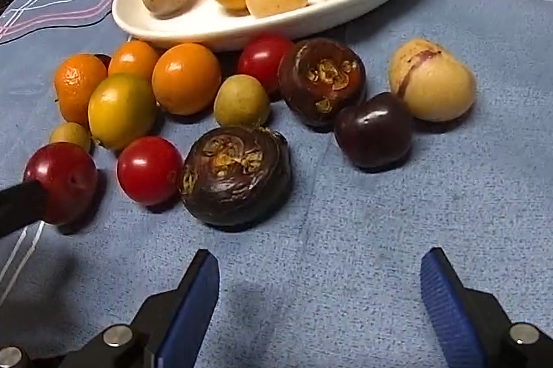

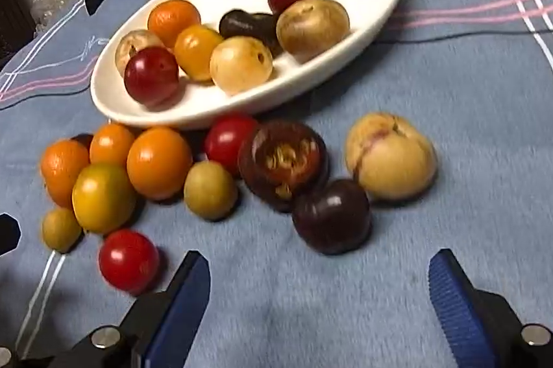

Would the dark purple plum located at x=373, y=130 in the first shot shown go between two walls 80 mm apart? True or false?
True

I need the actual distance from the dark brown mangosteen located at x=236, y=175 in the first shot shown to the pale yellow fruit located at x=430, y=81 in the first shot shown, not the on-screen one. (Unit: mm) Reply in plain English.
84 mm

